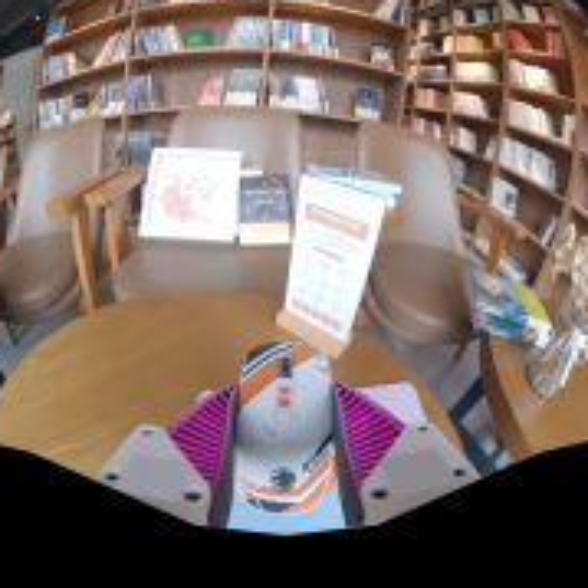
### Let me know the depth of point (248, 44). Report lengths in meters. Leave out the unit.
1.129

### Let me know the depth of point (458, 87). Report lengths in meters. Leave out the unit.
1.851

### Let me know the depth of point (389, 188). Report lengths in meters. Leave out the unit.
0.604

### Let me know the depth of point (514, 179). Report lengths in meters. Leave out the unit.
1.670

### Let me know the depth of point (87, 146). Report lengths in meters. Leave out the unit.
0.693

### Let me know the depth of point (221, 41). Report lengths in meters. Leave out the unit.
1.269

